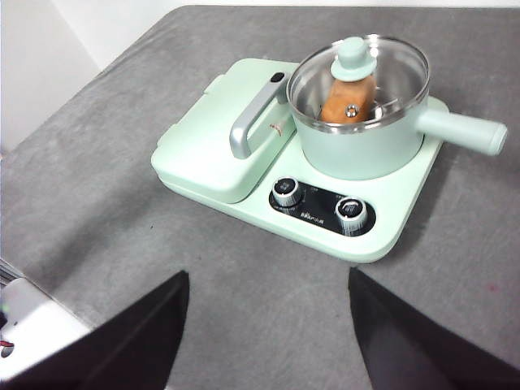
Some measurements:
To line the gripper up with the lid at <397, 70>, it needs to move 6 inches to the right.
To line the gripper up with the steamer at <366, 150>, it needs to move 4 inches to the right.
To line the gripper up with the orange-brown potato at <341, 101>, it needs to move 3 inches to the right.
The lid at <397, 70> lies ahead of the gripper tips, along the gripper axis, by 14 inches.
In the eye-in-hand camera, the up/down gap between the gripper's aim and the lid at <397, 70> is 2 inches up.
